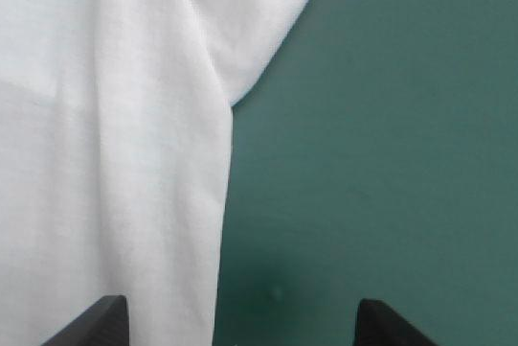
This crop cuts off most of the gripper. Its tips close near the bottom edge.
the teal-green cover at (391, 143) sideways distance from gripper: 0.06 m to the right.
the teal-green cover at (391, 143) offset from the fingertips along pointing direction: 0.08 m.
